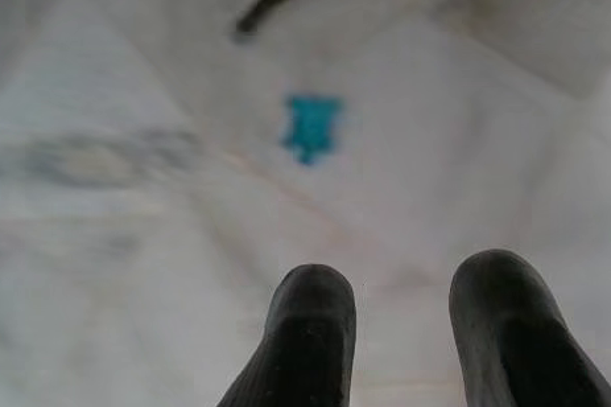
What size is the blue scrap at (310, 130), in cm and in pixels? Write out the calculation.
Physical size ≈ 9.4 cm
Endpoints: (307, 165), (315, 95)
Size in pixels = √((315 − 307)² + (165 − 95)²) = 70 px
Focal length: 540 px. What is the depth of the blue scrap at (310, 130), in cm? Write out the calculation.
Distance = focal length × physical size ÷ size in pixels = 540 × 9.4 ÷ 70 = 72.5 cm
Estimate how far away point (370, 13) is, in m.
0.721
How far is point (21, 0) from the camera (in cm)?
81.2
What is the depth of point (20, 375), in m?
0.732
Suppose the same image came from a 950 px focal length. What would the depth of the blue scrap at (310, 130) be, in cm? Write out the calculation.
Distance = focal length × physical size ÷ size in pixels = 950 × 9.4 ÷ 70 = 127.6 cm
